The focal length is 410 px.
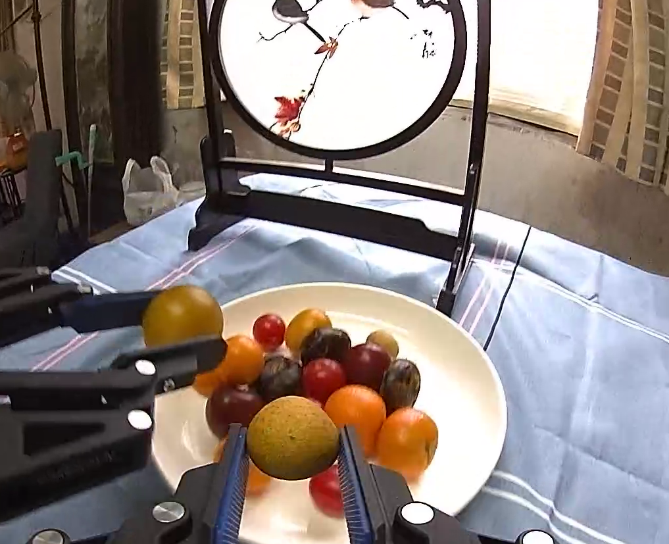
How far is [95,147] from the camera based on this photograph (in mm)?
1485

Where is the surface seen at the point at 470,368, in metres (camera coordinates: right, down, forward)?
(0.107, 0.071, 0.296)

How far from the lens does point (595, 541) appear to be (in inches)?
7.19

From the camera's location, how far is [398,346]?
1.056ft

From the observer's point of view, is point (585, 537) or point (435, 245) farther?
point (435, 245)

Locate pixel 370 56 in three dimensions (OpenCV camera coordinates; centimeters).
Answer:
(4.2, -23.4, 39.2)

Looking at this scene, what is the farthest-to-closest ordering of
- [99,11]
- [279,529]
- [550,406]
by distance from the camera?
1. [99,11]
2. [550,406]
3. [279,529]

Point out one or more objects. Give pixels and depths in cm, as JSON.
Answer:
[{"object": "greenish-yellow fruit", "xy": [293, 437], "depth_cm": 11.2}]

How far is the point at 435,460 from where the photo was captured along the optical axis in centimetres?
23.9

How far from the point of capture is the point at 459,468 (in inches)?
8.79

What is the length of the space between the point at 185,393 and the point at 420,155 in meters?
1.000

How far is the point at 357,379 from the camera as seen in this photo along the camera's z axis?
0.912ft

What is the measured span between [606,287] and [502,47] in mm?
780

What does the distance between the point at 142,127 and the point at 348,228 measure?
1315 millimetres

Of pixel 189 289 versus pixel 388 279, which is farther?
pixel 388 279

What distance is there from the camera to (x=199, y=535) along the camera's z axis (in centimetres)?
6.4

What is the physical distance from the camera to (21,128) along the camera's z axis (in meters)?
1.924

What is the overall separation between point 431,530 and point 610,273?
0.579 meters
